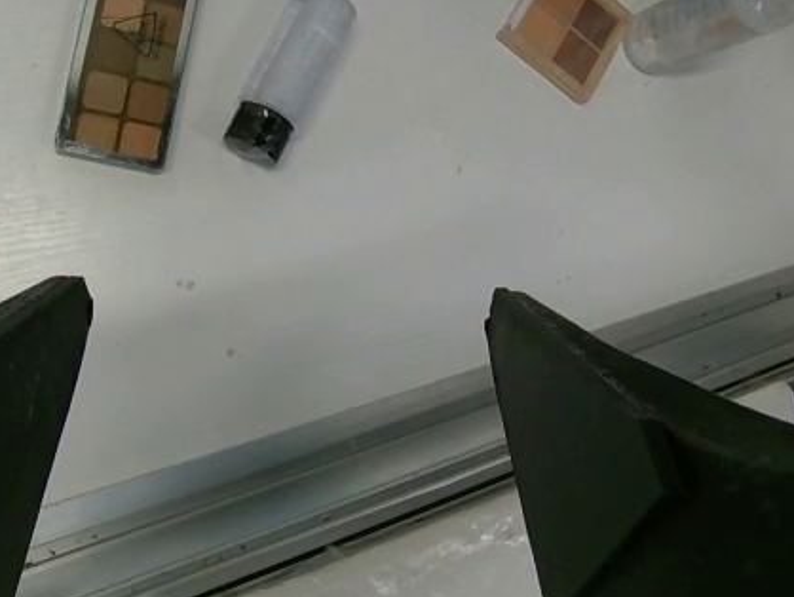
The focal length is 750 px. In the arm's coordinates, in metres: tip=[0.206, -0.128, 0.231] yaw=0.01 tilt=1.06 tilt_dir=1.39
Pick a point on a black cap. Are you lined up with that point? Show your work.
Black cap: pixel (261, 132)
Going straight down, the gripper lands at: (153, 311)
Gap right in the image: about 0.043 m
Gap up in the image: about 0.085 m
Image right, in the arm's axes = (cos(yaw), sin(yaw)) = (cos(0.01), sin(0.01)) = (1.000, 0.010)
Image up, in the arm's axes = (-sin(yaw), cos(yaw)) = (-0.010, 1.000)
Move = gap right * image right + gap up * image up = 0.043 * (1.000, 0.010) + 0.085 * (-0.010, 1.000) = (0.042, 0.085) m
Target = tip + move = (0.206, -0.128) + (0.042, 0.085) = (0.248, -0.043) m
Distance to move = sqrt(0.042^2 + 0.085^2) = 0.095 m
Lined up (within 0.02 m)? 0.095 >= 0.02, so no
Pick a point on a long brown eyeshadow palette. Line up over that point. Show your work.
Long brown eyeshadow palette: pixel (130, 57)
Going straight down, the gripper lands at: (153, 311)
Gap right in the image: about -0.017 m
Gap up in the image: about 0.122 m
Image right, in the arm's axes = (cos(yaw), sin(yaw)) = (cos(0.01), sin(0.01)) = (1.000, 0.010)
Image up, in the arm's axes = (-sin(yaw), cos(yaw)) = (-0.010, 1.000)
Move = gap right * image right + gap up * image up = -0.017 * (1.000, 0.010) + 0.122 * (-0.010, 1.000) = (-0.018, 0.122) m
Target = tip + move = (0.206, -0.128) + (-0.018, 0.122) = (0.188, -0.006) m
Distance to move = sqrt((-0.018)^2 + 0.122^2) = 0.123 m
Already lined up (within 0.02 m)? 0.123 >= 0.02, so no
